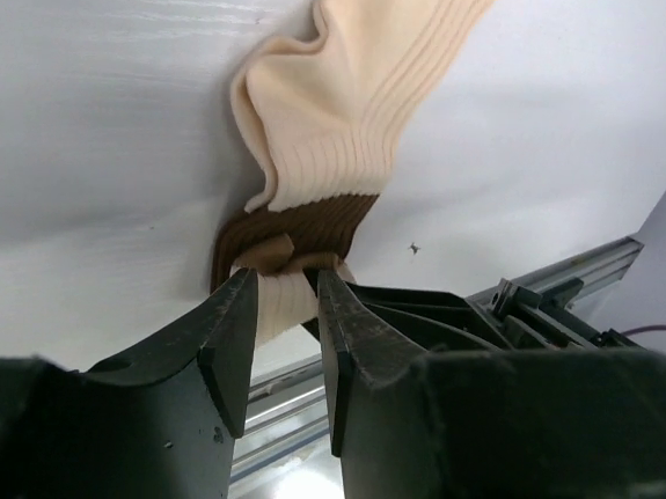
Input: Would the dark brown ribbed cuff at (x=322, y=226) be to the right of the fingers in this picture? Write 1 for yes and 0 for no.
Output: 1
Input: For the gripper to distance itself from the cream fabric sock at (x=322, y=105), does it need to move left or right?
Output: left
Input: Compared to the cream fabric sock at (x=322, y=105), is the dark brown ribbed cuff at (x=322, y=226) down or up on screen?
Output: down
